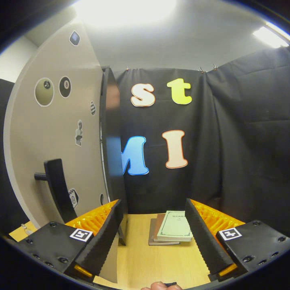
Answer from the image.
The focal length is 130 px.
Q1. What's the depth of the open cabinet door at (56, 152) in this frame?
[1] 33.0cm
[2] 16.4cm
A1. [2]

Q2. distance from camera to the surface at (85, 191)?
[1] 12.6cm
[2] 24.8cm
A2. [2]

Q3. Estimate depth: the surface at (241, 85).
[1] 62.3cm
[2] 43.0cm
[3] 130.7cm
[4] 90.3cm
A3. [1]

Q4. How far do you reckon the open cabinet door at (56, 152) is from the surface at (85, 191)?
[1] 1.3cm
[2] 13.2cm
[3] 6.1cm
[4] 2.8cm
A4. [2]

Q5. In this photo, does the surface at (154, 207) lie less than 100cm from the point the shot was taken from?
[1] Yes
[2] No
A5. [1]

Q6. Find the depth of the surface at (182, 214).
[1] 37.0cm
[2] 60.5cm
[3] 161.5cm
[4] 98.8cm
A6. [2]

